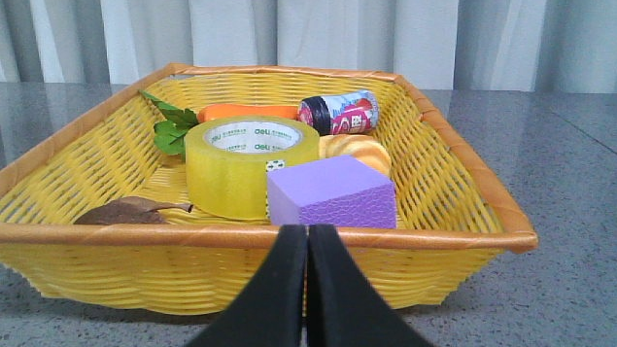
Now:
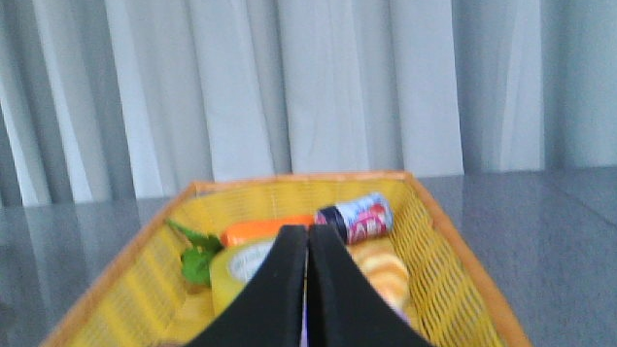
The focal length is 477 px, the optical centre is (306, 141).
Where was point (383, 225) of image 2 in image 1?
[368, 120]
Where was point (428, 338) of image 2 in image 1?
[405, 219]
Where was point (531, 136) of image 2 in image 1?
[527, 56]
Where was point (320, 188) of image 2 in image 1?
[305, 80]
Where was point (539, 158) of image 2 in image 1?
[531, 82]
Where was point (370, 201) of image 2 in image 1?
[358, 96]
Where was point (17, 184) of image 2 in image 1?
out of view
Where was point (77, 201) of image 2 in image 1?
[47, 81]
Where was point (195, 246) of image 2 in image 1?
[170, 119]
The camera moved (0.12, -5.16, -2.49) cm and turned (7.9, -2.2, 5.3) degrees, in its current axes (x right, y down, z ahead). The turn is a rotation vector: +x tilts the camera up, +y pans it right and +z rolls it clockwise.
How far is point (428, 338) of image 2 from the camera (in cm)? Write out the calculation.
Match in image 1: (405, 219)
Lens distortion: small
Corrected for the turn = (405, 219) rotated by (-7.9, 2.2, -5.3) degrees = (438, 279)
Parallax in y = 279 - 338 = -59 px
Pixels from centre = 279 - 141 = 138 px
Depth = (focal length × move down - pixels from centre × move ahead) / parallax = (477 × (-5.16) - 138 × (-2.49)) / (-59) = (-2461.32 - (-343.62)) / (-59) = -2117.7 / (-59) = 35.9 cm
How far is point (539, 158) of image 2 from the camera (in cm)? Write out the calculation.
Match in image 1: (531, 82)
Lens distortion: small
Corrected for the turn = (531, 82) rotated by (-7.9, 2.2, -5.3) degrees = (548, 126)
Parallax in y = 126 - 158 = -32 px
Pixels from centre = 126 - 141 = -15 px
Depth = (focal length × move down - pixels from centre × move ahead) / parallax = (477 × (-5.16) - (-15) × (-2.49)) / (-32) = (-2461.32 - 37.35) / (-32) = -2498.67 / (-32) = 78.1 cm
